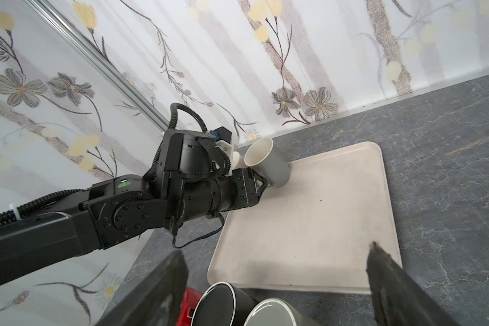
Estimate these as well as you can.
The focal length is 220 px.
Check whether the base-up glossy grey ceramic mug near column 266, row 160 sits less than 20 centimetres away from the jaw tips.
Nope.
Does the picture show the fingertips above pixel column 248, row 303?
Yep.
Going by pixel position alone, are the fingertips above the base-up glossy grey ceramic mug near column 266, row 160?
Nope.
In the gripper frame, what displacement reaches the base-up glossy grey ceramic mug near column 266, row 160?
1.7 centimetres to the left, 16.7 centimetres down and 34.7 centimetres forward.
